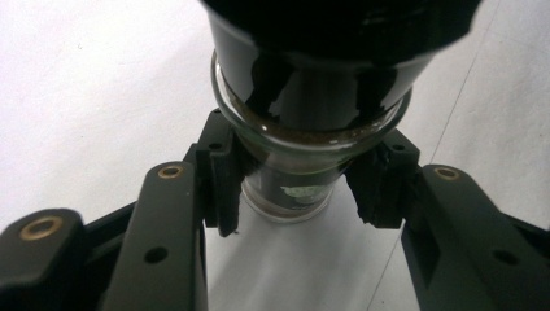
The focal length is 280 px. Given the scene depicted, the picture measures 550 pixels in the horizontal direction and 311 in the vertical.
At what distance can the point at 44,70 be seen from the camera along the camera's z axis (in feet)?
0.495

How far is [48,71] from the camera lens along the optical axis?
15.0 cm

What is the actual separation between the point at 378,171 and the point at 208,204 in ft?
0.138

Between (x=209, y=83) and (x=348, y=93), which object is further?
(x=209, y=83)

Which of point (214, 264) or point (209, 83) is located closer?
point (214, 264)

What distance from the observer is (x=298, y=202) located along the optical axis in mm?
88

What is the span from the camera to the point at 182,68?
15.5 cm

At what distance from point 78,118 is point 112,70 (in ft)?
0.105

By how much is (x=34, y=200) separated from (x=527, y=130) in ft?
0.789

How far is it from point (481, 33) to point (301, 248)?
0.567 ft

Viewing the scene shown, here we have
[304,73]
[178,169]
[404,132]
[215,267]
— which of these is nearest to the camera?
[304,73]

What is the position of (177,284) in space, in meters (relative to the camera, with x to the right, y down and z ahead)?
(-0.012, 0.016, 0.035)

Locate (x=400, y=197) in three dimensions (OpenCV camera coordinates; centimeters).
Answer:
(3.0, 1.0, 6.7)

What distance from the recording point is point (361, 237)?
12.1cm

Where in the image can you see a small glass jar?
[305,122]

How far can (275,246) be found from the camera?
118 millimetres

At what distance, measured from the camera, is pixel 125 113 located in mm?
142

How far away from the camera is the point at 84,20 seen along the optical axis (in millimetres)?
166
